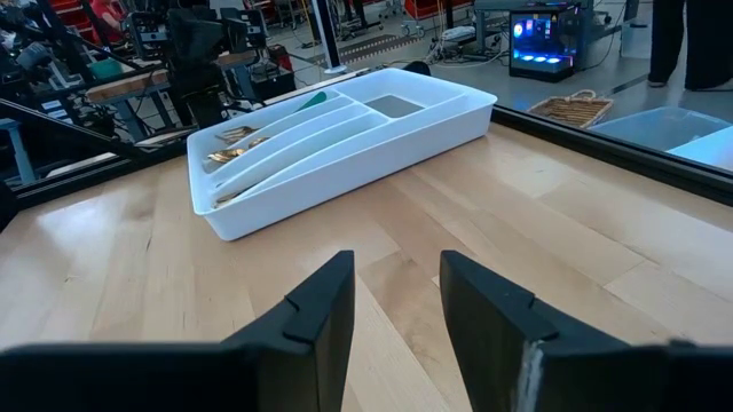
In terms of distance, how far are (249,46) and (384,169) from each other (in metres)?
0.30

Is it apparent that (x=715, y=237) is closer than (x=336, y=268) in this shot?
No

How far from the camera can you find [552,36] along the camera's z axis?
2919 mm

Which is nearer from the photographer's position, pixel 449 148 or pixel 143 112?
pixel 449 148

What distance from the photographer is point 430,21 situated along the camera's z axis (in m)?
5.25

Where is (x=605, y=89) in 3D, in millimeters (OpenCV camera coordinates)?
(1740, -834, 2689)

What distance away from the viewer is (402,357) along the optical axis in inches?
9.92

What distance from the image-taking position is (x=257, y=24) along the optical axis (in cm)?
56.5

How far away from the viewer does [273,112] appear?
63.8cm

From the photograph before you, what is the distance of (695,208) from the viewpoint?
0.31 meters

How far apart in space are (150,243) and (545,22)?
10.933ft

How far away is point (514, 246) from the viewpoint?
0.32 meters

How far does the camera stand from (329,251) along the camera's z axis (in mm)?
362

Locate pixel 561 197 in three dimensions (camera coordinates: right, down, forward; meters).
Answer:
(0.189, -0.007, 0.359)

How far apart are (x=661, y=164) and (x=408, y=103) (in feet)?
1.29

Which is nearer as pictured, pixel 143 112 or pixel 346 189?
pixel 346 189

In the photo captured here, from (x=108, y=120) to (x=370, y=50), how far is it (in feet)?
12.36

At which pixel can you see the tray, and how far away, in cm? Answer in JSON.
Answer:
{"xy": [343, 126], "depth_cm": 52.7}
